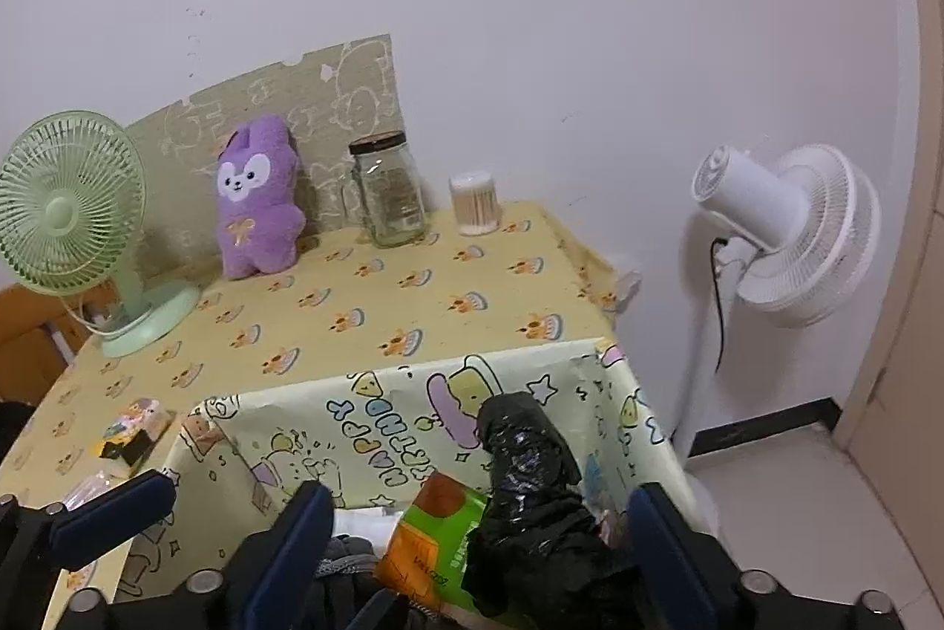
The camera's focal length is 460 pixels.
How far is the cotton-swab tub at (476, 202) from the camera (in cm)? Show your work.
True size ≈ 5.7 cm
Edges: (453, 209), (498, 199)
Size in the image = √((498 - 453)² + (209 - 199)²) = 46 px
Distance = focal length · true size / size in the image = 460 · 5.7 / 46 = 57.0 cm
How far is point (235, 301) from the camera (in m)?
0.511
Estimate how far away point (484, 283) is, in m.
0.443
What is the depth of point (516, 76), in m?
0.540
